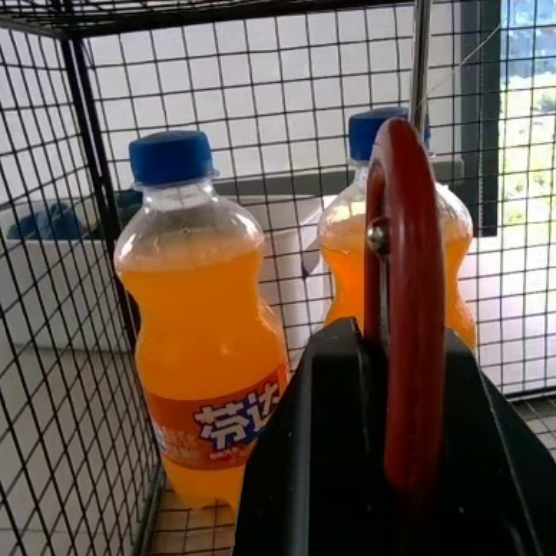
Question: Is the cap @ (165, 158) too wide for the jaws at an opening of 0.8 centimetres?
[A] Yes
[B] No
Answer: A

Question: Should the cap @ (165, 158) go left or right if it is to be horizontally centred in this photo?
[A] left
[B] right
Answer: B

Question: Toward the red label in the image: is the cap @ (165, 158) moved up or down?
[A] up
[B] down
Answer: B

